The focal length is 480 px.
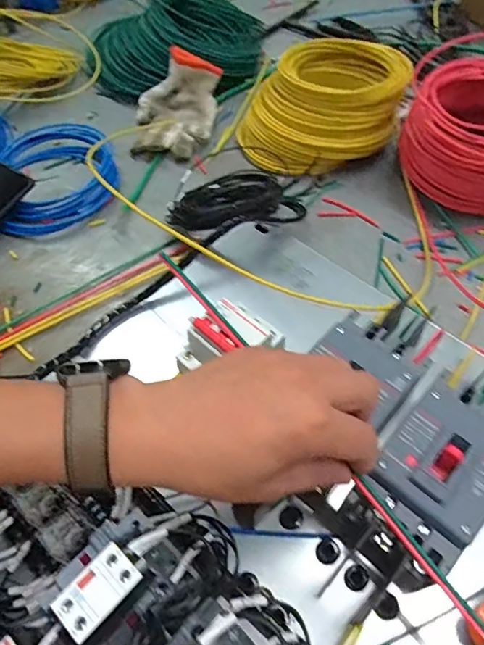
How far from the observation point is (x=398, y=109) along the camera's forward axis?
59.6cm

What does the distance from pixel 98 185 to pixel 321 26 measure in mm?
570

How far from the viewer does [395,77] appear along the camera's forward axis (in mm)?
574

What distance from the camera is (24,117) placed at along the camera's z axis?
710 millimetres

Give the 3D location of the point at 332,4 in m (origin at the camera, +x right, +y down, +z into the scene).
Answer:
(0.170, -0.600, 0.905)

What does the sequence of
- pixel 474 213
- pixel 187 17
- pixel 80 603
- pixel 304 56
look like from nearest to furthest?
pixel 80 603, pixel 474 213, pixel 304 56, pixel 187 17

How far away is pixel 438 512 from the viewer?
305 millimetres

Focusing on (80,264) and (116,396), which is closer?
(116,396)

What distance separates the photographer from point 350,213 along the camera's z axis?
57.4cm

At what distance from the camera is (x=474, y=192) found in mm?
550

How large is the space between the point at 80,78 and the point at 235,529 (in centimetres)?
72.6

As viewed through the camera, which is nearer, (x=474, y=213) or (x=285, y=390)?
(x=285, y=390)

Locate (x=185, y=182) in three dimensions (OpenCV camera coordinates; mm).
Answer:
(-64, -160, 549)

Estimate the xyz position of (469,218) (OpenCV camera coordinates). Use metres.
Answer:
(0.270, -0.123, 0.568)

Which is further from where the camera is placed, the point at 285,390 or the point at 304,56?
the point at 304,56

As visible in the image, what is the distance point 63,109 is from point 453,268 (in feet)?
1.956

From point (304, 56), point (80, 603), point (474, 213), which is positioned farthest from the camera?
point (304, 56)

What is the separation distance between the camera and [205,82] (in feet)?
2.269

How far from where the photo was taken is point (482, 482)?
310 millimetres

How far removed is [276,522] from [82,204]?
16.45 inches

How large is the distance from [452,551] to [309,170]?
456 millimetres

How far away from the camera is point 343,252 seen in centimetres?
53.7

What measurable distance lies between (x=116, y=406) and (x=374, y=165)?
1.651 feet
